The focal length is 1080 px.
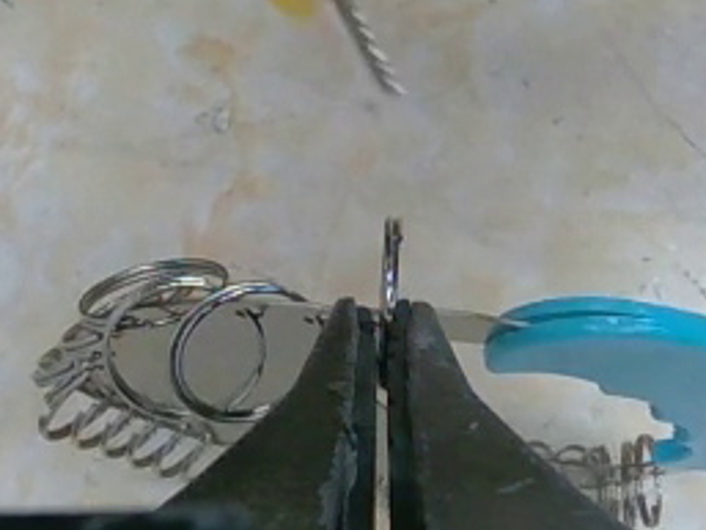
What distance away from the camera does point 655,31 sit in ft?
1.155

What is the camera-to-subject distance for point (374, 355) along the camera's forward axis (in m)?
0.124

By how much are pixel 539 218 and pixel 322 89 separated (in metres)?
0.085

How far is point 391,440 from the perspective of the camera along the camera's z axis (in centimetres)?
10.1

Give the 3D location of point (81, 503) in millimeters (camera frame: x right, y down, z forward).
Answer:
(-78, 68, 316)

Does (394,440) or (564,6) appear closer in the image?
(394,440)

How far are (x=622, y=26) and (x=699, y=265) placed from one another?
0.088m

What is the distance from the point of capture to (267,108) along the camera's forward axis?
1.168ft

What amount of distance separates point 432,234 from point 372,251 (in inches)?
0.77

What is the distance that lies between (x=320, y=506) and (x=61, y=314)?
27.0 cm

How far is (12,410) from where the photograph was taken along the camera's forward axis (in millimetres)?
328

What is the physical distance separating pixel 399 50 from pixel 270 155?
0.057 m

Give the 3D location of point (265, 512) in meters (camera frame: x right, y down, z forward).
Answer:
(-0.007, 0.018, 0.082)

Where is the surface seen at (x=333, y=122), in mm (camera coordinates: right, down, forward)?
(-6, -47, 352)

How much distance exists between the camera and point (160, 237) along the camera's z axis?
0.343 meters

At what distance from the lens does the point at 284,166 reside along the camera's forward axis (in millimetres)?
348

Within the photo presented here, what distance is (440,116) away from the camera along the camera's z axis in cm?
34.8

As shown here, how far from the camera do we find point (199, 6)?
0.373 metres

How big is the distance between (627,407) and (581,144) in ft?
0.281
